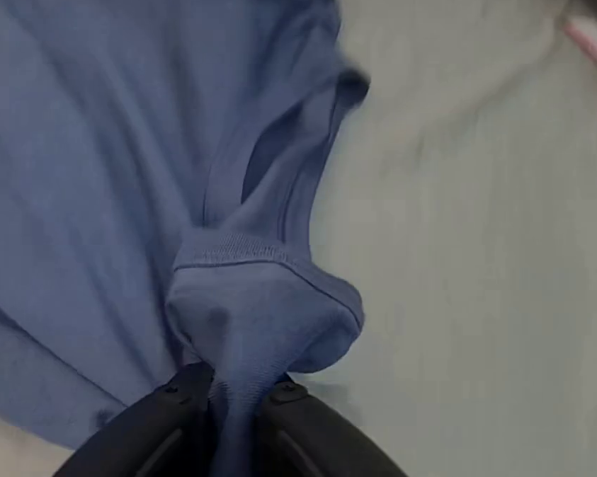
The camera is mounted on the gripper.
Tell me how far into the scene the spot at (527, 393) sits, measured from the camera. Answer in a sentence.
The spot at (527, 393) lies at roughly 0.201m from the camera.
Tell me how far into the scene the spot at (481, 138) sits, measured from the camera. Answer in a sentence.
The spot at (481, 138) lies at roughly 0.289m from the camera.
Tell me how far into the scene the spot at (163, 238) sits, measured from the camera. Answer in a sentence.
The spot at (163, 238) lies at roughly 0.174m from the camera.
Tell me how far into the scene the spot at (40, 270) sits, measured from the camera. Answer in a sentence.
The spot at (40, 270) lies at roughly 0.154m from the camera.
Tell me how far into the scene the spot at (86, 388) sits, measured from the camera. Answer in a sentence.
The spot at (86, 388) lies at roughly 0.138m from the camera.
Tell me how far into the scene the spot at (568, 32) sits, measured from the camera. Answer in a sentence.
The spot at (568, 32) lies at roughly 0.482m from the camera.
